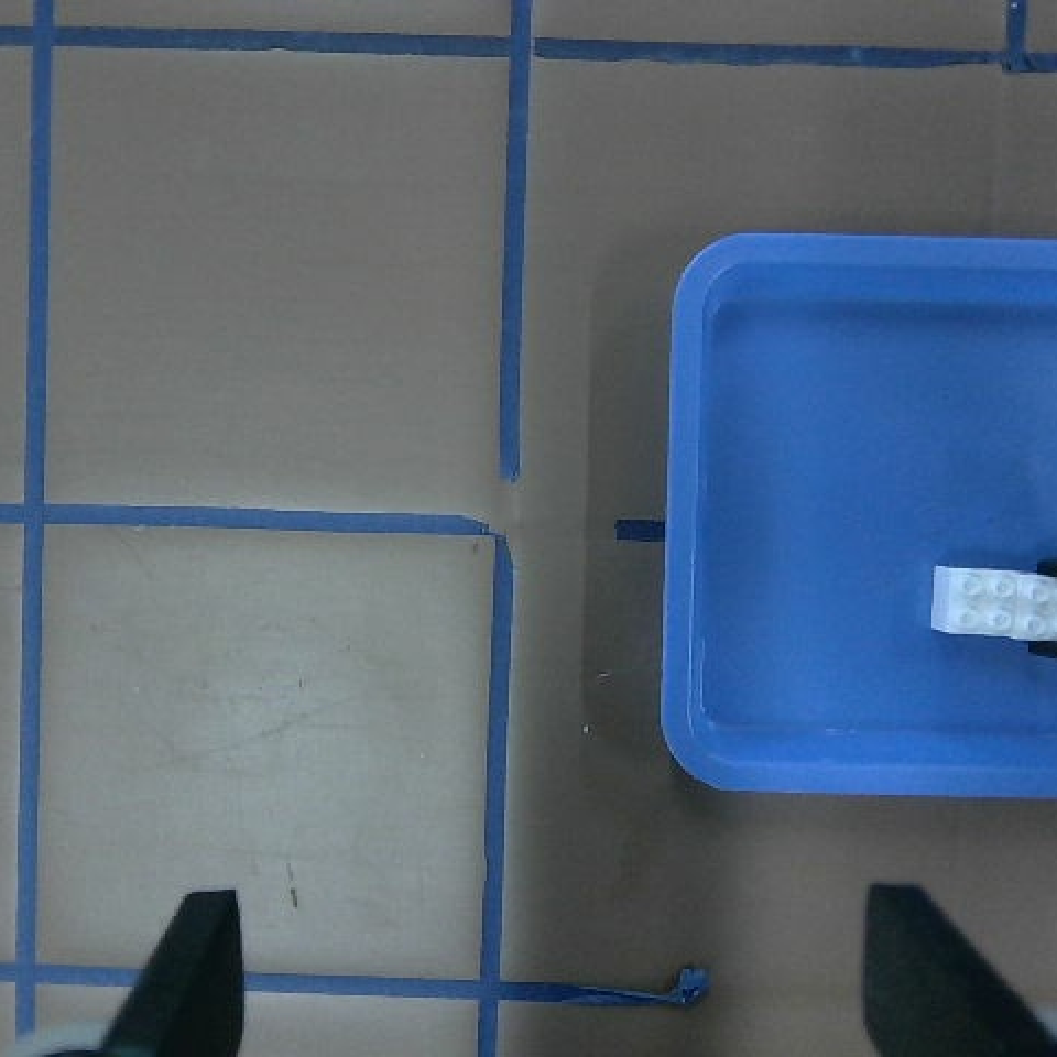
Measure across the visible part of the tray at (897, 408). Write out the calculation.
Physical size ≈ 25.4 cm
Edge pixels: (919, 793), (929, 238)
Size in the image = √((929 − 919)² + (793 − 238)²) = 555 px
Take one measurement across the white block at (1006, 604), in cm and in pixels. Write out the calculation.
Physical size ≈ 3.2 cm
Edge pixels: (1004, 636), (1010, 570)
Size in the image = √((1010 − 1004)² + (636 − 570)²) = 66 px
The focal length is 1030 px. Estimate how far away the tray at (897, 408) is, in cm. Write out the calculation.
Distance from the camera = focal length × physical size ÷ size in the image = 1030 × 25.4 ÷ 555 = 47.1 cm
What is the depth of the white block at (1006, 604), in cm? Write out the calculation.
Distance from the camera = focal length × physical size ÷ size in the image = 1030 × 3.2 ÷ 66 = 49.9 cm
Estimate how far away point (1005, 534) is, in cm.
51.3
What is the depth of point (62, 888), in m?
0.537
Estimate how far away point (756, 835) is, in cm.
53.5
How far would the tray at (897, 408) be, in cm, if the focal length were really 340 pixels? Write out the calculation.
Distance from the camera = focal length × physical size ÷ size in the image = 340 × 25.4 ÷ 555 = 15.6 cm
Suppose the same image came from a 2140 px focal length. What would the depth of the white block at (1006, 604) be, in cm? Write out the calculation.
Distance from the camera = focal length × physical size ÷ size in the image = 2140 × 3.2 ÷ 66 = 103.8 cm
